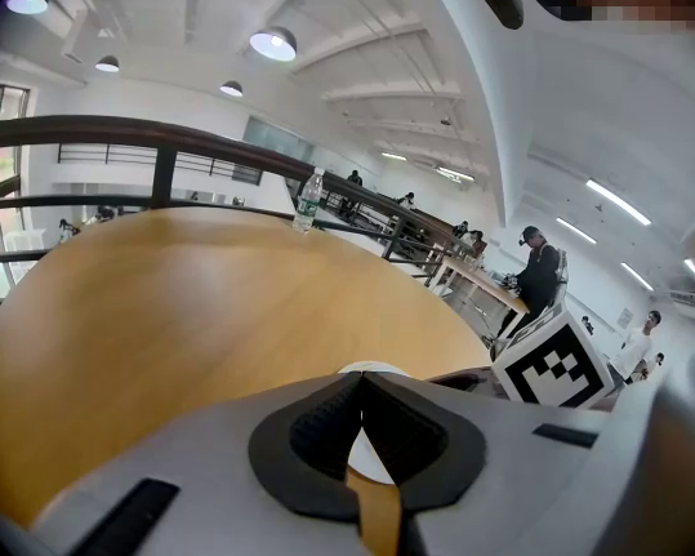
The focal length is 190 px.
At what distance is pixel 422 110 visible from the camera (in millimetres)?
3182

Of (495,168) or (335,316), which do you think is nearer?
(335,316)

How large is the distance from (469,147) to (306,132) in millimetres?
4470

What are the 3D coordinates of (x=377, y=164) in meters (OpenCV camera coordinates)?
(0.989, -3.930, 6.098)

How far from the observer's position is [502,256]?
462.2cm

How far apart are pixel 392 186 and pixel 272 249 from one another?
647.1 cm

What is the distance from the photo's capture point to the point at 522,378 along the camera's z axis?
97mm

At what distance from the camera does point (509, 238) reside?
14.593 ft

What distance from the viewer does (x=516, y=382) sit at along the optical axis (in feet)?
0.328

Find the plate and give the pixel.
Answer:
[373, 369]

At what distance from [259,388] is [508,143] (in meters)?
3.173

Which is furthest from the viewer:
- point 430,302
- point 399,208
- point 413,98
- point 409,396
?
point 413,98

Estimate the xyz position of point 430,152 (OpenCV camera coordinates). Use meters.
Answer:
(2.279, -3.529, 4.621)

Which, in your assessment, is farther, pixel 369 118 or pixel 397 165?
pixel 397 165

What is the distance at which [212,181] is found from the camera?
3.968 metres

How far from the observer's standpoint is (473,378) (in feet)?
0.561

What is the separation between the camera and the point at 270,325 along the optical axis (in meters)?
0.265

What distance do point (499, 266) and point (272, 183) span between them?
638.1cm
